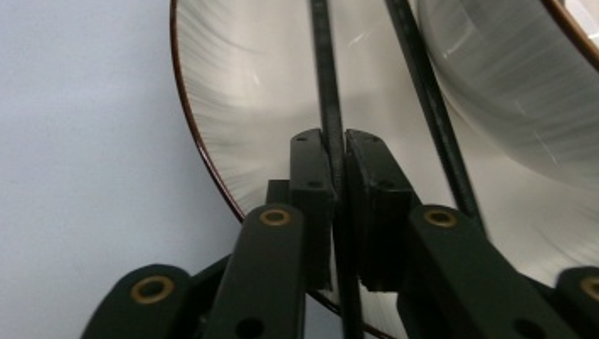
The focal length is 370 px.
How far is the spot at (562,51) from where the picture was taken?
Roughly 0.064 metres
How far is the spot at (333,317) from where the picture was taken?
Roughly 0.114 metres
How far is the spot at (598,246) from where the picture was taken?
Roughly 0.118 metres
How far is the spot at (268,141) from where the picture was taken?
Roughly 0.113 metres
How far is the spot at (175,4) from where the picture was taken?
Roughly 0.091 metres
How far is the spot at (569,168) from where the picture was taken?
Roughly 0.086 metres
